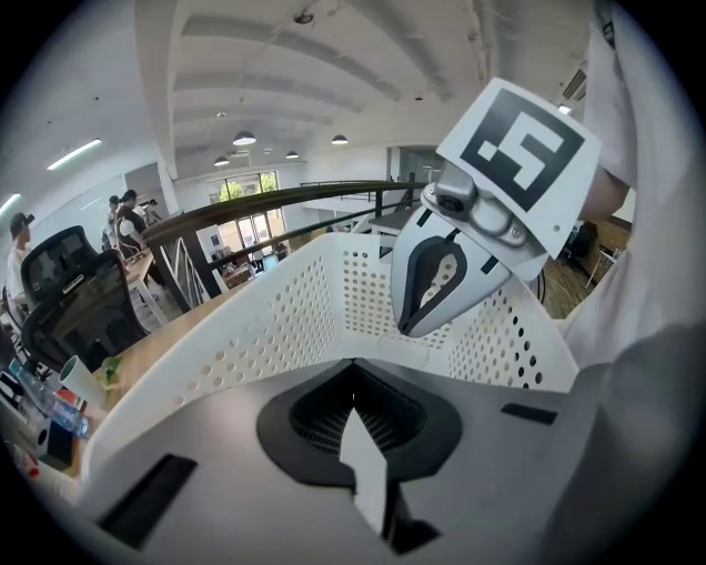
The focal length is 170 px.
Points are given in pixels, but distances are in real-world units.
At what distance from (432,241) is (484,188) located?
0.188ft

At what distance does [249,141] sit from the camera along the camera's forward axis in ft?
8.047

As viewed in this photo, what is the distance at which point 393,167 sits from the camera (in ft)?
16.979

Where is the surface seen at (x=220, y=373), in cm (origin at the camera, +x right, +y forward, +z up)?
(-10.5, 10.3, -7.3)

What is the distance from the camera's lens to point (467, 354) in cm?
20.6

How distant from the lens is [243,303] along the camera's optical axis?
12.5cm

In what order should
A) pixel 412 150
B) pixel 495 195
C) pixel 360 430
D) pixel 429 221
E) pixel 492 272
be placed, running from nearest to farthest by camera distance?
pixel 495 195, pixel 492 272, pixel 429 221, pixel 360 430, pixel 412 150

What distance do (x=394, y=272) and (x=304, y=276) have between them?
0.372 ft

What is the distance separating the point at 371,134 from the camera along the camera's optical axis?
14.303 feet

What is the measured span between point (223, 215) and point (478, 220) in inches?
31.76

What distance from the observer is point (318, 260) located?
0.233 m

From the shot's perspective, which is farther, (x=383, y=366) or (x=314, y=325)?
(x=314, y=325)

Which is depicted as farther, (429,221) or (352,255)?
(352,255)

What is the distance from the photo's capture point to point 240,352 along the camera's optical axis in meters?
0.122

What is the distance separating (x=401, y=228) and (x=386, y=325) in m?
0.888

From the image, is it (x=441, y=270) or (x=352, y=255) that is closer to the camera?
(x=441, y=270)

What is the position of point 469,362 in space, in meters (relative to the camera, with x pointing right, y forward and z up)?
(0.162, 0.196, -0.112)

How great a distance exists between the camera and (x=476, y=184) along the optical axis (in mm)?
77

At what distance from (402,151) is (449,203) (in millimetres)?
6793

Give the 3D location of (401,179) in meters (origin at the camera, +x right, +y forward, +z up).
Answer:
(1.807, 5.526, 3.831)

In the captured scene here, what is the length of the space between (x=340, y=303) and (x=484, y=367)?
24.0 cm

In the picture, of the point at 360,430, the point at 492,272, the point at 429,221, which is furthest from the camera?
the point at 360,430

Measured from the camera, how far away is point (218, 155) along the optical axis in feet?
11.566
